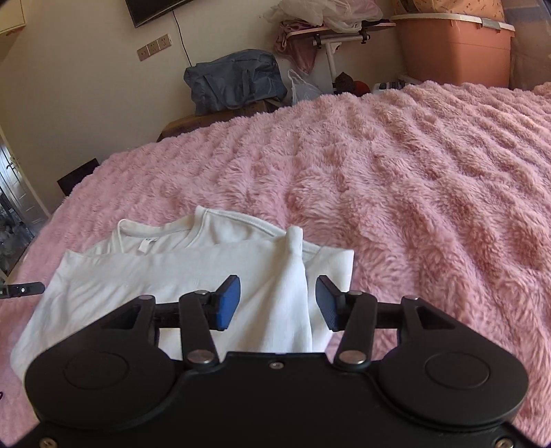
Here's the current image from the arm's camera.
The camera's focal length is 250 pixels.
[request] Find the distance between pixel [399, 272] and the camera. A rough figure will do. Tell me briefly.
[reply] 21cm from the camera.
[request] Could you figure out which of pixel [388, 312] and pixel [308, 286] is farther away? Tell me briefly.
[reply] Looks like pixel [308, 286].
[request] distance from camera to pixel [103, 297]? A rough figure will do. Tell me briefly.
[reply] About 28cm from the camera.
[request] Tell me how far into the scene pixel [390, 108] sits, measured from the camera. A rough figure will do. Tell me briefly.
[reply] It's about 48cm away.
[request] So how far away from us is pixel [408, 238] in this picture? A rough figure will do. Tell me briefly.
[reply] I'd estimate 23cm.
